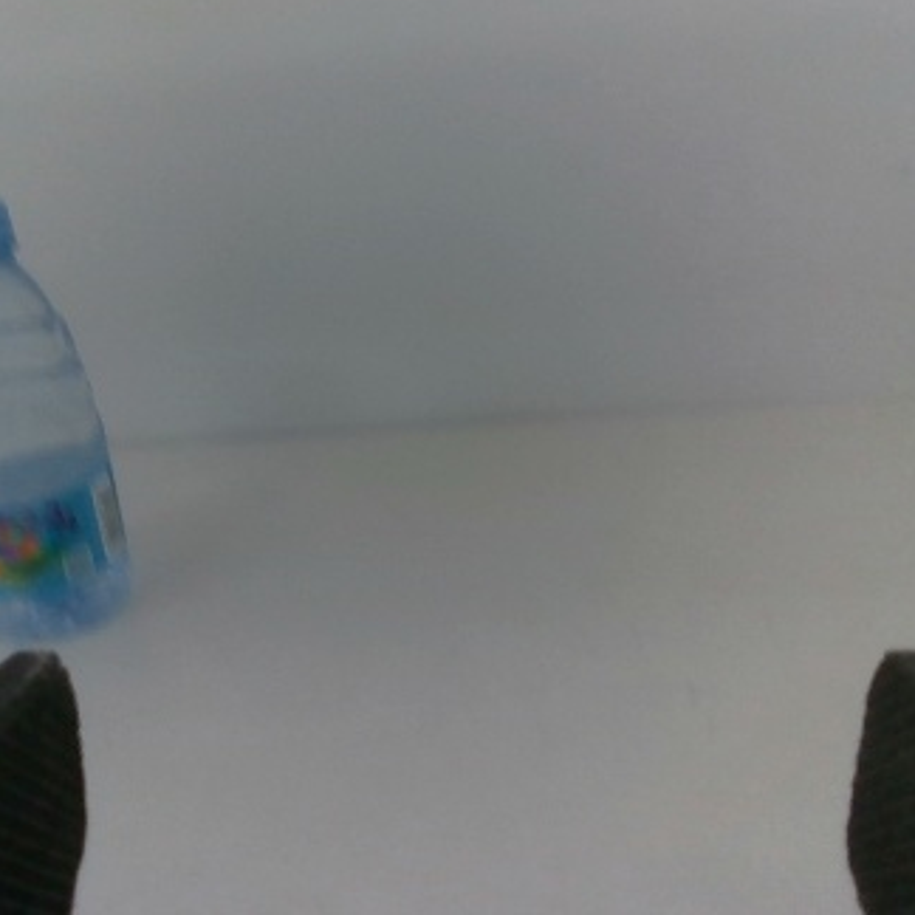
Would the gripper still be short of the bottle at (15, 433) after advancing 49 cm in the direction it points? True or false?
false
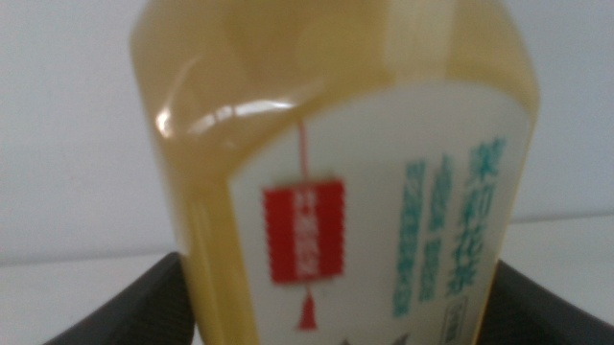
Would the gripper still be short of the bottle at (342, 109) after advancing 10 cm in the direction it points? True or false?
false
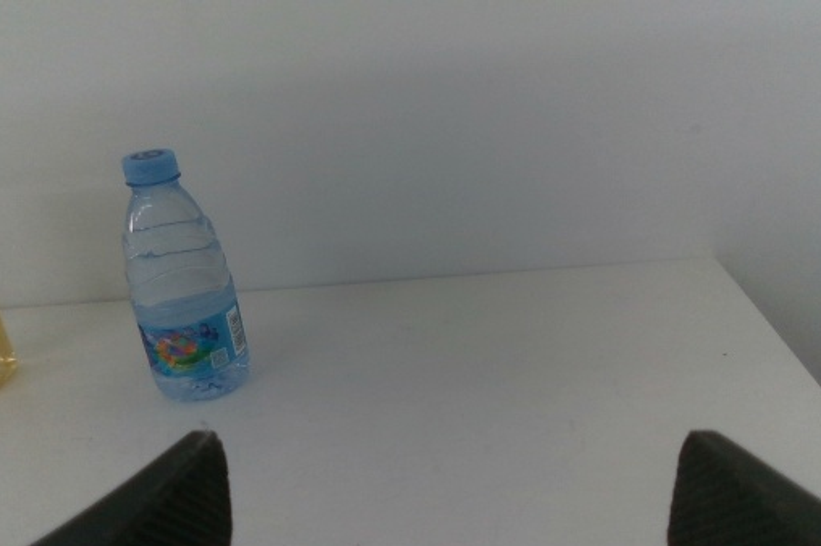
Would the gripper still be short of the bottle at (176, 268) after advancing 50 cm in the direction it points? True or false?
false
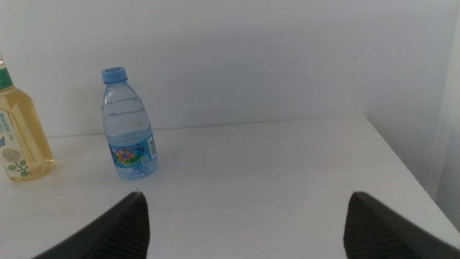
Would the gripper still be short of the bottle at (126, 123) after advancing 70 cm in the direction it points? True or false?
false
